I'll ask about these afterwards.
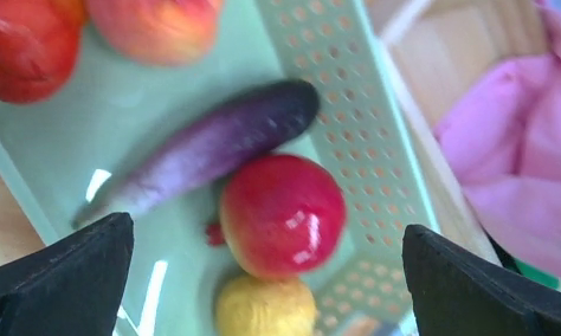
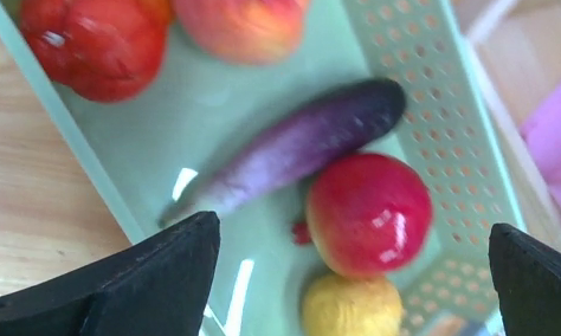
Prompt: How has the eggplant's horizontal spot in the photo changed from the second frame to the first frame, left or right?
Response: left

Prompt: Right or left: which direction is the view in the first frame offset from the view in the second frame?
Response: right

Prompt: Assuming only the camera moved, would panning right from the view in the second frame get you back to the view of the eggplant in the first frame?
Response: yes

